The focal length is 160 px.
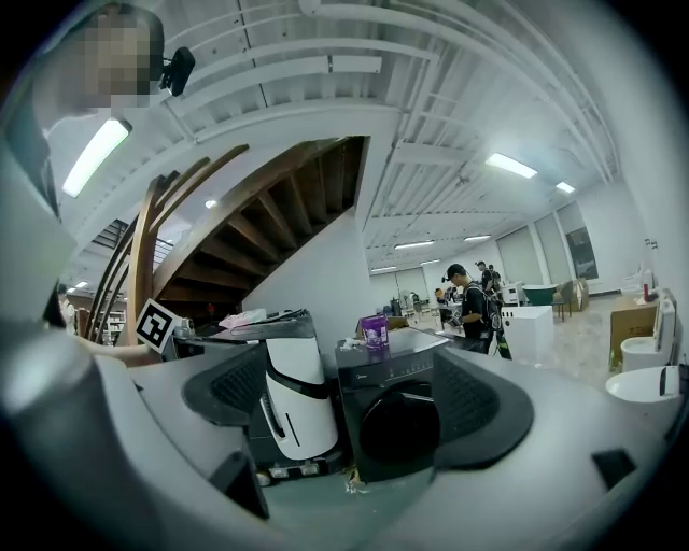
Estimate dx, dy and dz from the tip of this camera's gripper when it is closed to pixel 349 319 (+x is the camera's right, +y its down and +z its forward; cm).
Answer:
(7.3, 58.2, 200.6)

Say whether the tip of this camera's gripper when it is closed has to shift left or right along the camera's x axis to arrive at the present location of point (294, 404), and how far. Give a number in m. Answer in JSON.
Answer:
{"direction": "left", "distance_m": 0.256}

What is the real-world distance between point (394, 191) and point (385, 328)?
82.94 inches

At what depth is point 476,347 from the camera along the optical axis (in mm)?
1045

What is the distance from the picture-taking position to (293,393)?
71.8cm

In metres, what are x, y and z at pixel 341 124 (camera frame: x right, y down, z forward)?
(-0.018, -1.071, 0.945)

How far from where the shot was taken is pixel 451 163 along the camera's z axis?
144.3 cm

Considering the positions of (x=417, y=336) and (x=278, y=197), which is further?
(x=278, y=197)

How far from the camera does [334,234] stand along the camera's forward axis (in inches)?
88.85

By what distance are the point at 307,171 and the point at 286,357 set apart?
1.376 meters

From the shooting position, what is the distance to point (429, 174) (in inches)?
75.24

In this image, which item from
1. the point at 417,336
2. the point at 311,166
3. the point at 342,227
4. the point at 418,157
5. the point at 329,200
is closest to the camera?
the point at 417,336

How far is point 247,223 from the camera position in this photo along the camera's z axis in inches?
47.50

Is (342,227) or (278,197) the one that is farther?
(342,227)

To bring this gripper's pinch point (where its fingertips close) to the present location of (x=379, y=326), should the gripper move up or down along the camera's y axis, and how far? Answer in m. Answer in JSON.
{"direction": "down", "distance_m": 0.265}

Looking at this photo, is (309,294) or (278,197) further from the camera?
(309,294)

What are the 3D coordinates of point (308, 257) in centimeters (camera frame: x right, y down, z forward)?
(-48.2, -18.4, 214.8)

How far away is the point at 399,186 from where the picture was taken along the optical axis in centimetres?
214.9

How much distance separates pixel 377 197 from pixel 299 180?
107.4cm

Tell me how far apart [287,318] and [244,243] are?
85.8cm

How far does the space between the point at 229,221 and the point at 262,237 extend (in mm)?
578

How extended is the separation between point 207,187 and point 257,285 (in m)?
1.370

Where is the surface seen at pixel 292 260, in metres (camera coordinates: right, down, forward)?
(-0.695, -0.140, 2.112)

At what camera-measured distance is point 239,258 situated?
1.411 metres

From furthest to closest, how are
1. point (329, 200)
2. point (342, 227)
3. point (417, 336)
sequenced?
1. point (342, 227)
2. point (329, 200)
3. point (417, 336)

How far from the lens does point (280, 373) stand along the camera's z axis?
73.0 cm

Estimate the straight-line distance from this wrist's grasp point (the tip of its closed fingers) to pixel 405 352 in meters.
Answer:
0.758
